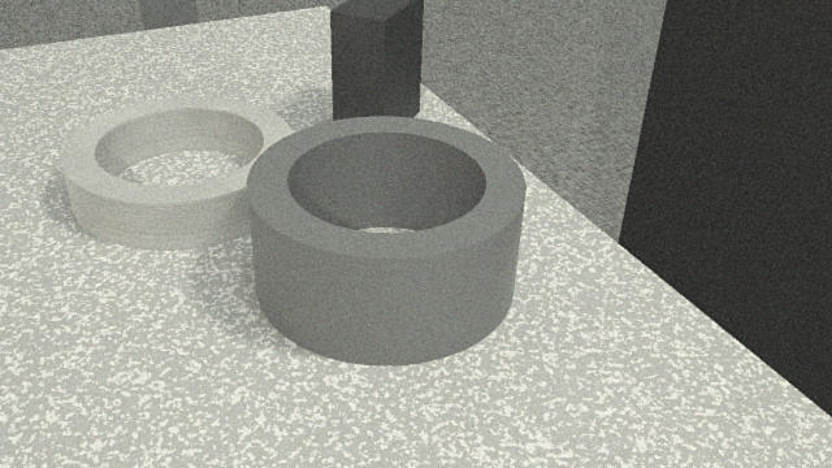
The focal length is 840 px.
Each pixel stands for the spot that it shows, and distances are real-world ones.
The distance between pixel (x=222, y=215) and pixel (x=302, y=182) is 4 cm.
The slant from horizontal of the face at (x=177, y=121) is 90 deg.
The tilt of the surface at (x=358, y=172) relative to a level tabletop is 90 deg.
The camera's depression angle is 34 deg.
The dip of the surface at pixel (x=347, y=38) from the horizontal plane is 90 deg.
